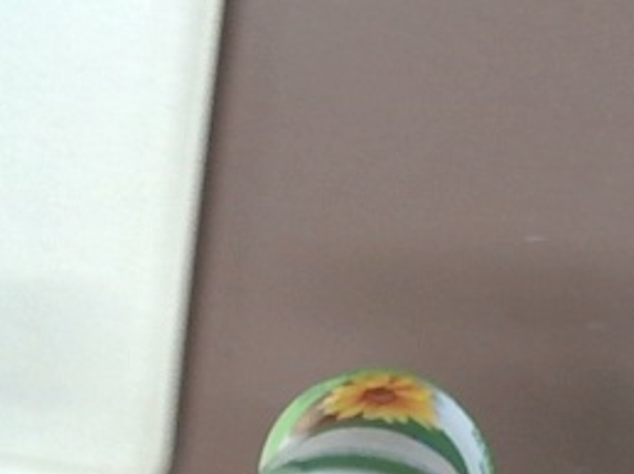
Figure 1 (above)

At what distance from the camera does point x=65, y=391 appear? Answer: Around 16.0 in.
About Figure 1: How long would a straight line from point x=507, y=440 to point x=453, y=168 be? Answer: Around 4.7 in.
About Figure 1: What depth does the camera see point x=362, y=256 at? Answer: Around 15.2 in.
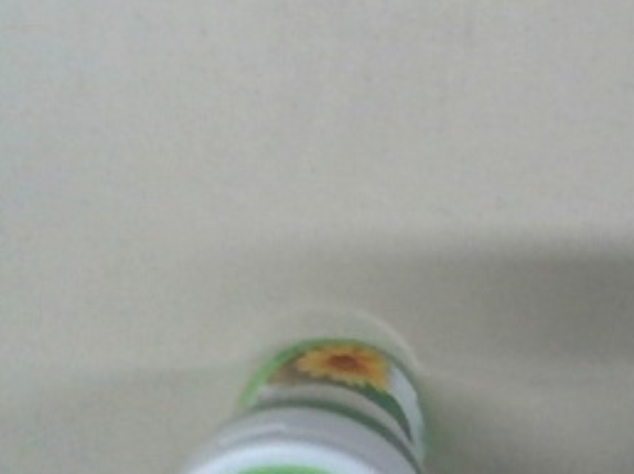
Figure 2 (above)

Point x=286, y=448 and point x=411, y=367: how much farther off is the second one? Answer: Around 4.4 in.
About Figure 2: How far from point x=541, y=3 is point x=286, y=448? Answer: Around 5.7 in.
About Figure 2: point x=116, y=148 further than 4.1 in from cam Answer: Yes.
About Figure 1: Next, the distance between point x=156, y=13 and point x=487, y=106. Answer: Around 5.2 in.
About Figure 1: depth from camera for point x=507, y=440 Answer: Around 15.7 in.
